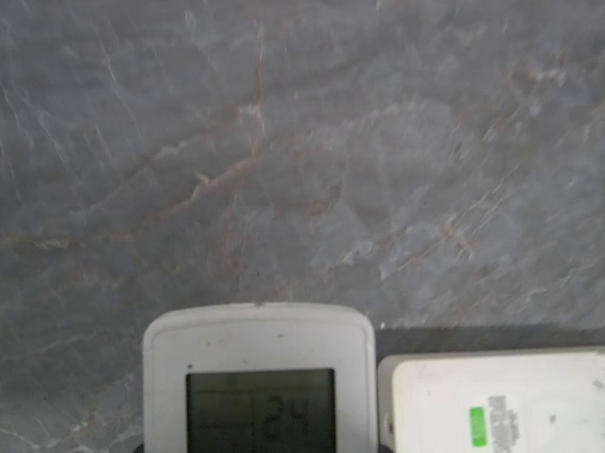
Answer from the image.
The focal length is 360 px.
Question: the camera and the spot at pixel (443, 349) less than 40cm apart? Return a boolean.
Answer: true

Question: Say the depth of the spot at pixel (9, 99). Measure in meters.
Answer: It's 0.150m away.

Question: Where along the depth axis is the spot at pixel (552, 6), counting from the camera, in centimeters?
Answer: About 23.2cm.

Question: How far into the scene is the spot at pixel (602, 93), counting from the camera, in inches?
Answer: I'd say 9.0in.

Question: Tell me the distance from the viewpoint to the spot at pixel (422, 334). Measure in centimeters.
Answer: Close to 17.5cm.

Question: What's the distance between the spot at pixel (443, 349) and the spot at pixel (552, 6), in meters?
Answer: They're about 0.196m apart.

